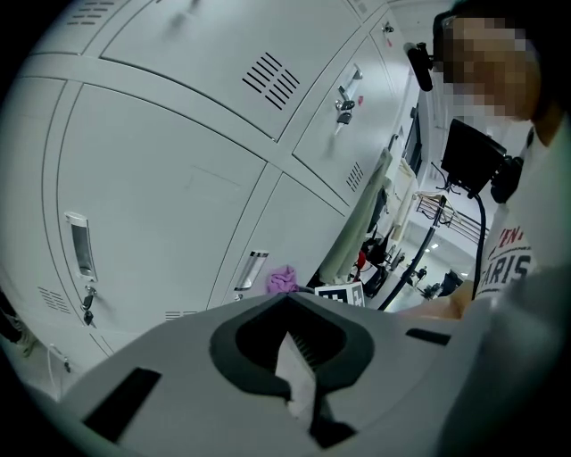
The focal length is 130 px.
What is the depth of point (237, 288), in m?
0.27
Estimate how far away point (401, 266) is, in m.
4.16
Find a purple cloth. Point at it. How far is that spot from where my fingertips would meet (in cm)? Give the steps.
Where the fingertips would meet: at (295, 290), depth ~ 11.0 cm
Purple cloth: at (280, 279), depth ~ 30.2 cm
Forward = object depth - fingertip depth = 30.2 - 11.0 = 19.2 cm
Right of the fingertips ~ -2.1 cm
Down from the fingertips ~ 6.7 cm
Distance = sqrt(forward**2 + right**2 + down**2) = sqrt(19.2**2 + (-2.1)**2 + 6.7**2) = 20.4 cm
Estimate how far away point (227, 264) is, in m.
0.22
